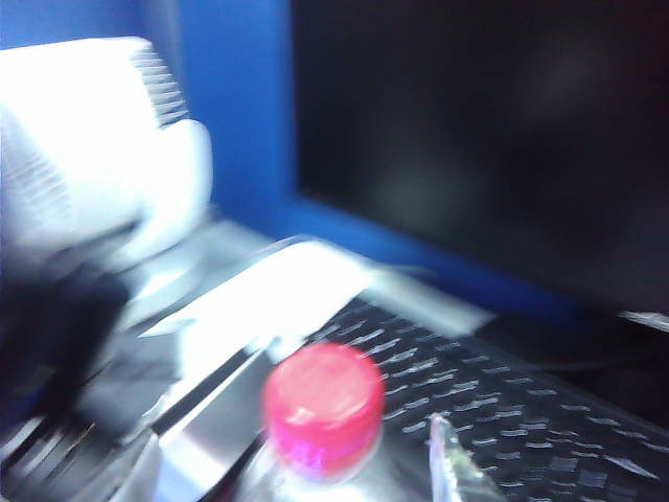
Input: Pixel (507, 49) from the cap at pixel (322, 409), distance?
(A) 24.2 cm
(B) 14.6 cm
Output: A
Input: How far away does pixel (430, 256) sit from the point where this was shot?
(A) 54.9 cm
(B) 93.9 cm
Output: A
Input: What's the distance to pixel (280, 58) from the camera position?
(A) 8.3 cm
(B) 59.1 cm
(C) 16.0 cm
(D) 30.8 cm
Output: B
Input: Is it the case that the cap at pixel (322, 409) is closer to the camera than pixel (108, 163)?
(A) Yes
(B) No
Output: A
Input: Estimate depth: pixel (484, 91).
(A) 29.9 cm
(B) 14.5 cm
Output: A
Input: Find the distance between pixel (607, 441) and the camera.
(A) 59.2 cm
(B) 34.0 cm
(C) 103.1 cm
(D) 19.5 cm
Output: B
